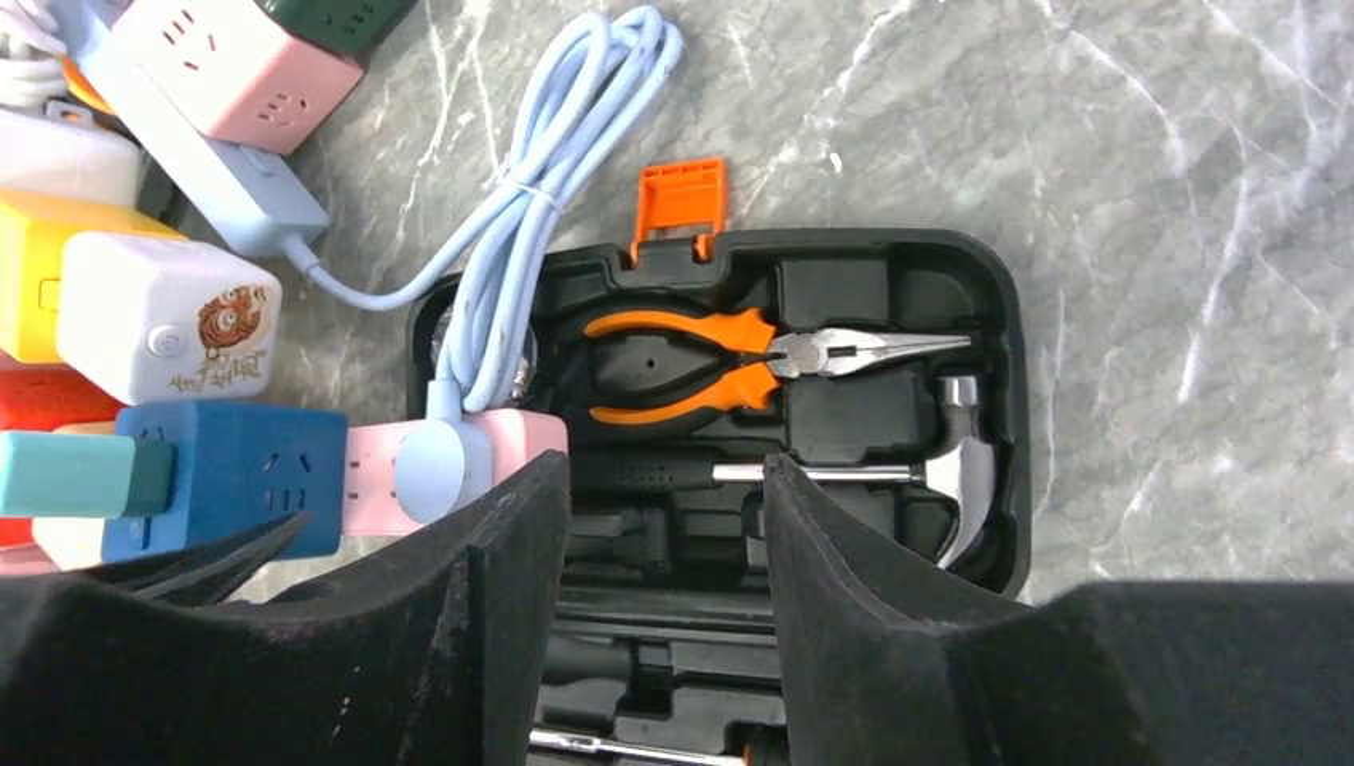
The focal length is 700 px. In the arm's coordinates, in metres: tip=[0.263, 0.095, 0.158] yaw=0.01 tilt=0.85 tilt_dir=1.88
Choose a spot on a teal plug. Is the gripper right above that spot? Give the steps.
Teal plug: at (72, 474)
Spot straight below the gripper: (783, 404)
Gap right in the picture ≈ -0.199 m
Gap up in the picture ≈ -0.015 m
Picture right, in the arm's axes = (cos(yaw), sin(yaw)) = (cos(0.01), sin(0.01)) = (1.000, 0.010)
Picture up, in the arm's axes = (-sin(yaw), cos(yaw)) = (-0.010, 1.000)
Move = gap right × picture right + gap up × picture up = -0.199 × (1.000, 0.010) + (-0.015) × (-0.010, 1.000) = (-0.199, -0.017) m
Goal = tip + move = (0.263, 0.095) + (-0.199, -0.017) = (0.064, 0.078) m
Length of the move = √((-0.199)² + (-0.017)²) = 0.200 m
Lined up (within 0.02 m)? 0.200 ≥ 0.02, so no
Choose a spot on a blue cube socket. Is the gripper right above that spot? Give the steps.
Blue cube socket: at (256, 450)
Spot straight below the gripper: (783, 404)
Gap right in the picture ≈ -0.179 m
Gap up in the picture ≈ -0.014 m
Picture right, in the arm's axes = (cos(yaw), sin(yaw)) = (cos(0.01), sin(0.01)) = (1.000, 0.010)
Picture up, in the arm's axes = (-sin(yaw), cos(yaw)) = (-0.010, 1.000)
Move = gap right × picture right + gap up × picture up = -0.179 × (1.000, 0.010) + (-0.014) × (-0.010, 1.000) = (-0.179, -0.016) m
Goal = tip + move = (0.263, 0.095) + (-0.179, -0.016) = (0.084, 0.079) m
Length of the move = √((-0.179)² + (-0.016)²) = 0.180 m
Lined up (within 0.02 m)? 0.180 ≥ 0.02, so no
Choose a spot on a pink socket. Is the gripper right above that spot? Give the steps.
Pink socket: at (256, 86)
Spot straight below the gripper: (783, 404)
Gap right in the picture ≈ -0.221 m
Gap up in the picture ≈ 0.135 m
Picture right, in the arm's axes = (cos(yaw), sin(yaw)) = (cos(0.01), sin(0.01)) = (1.000, 0.010)
Picture up, in the arm's axes = (-sin(yaw), cos(yaw)) = (-0.010, 1.000)
Move = gap right × picture right + gap up × picture up = -0.221 × (1.000, 0.010) + 0.135 × (-0.010, 1.000) = (-0.222, 0.133) m
Goal = tip + move = (0.263, 0.095) + (-0.222, 0.133) = (0.041, 0.228) m
Length of the move = √((-0.222)² + 0.133²) = 0.259 m
Lined up (within 0.02 m)? 0.259 ≥ 0.02, so no
